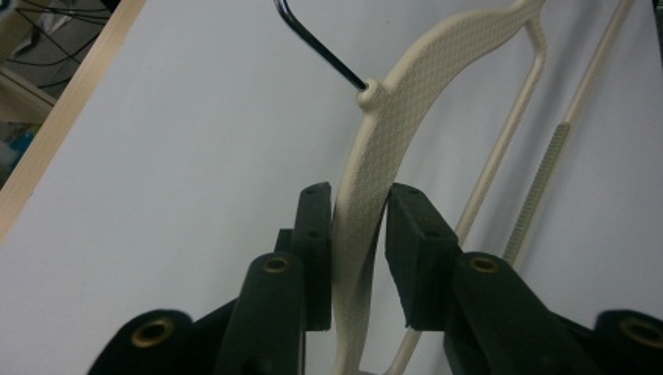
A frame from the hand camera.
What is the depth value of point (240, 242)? 9 inches
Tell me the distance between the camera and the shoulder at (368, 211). 4 inches
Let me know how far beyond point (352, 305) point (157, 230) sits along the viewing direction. 6 inches
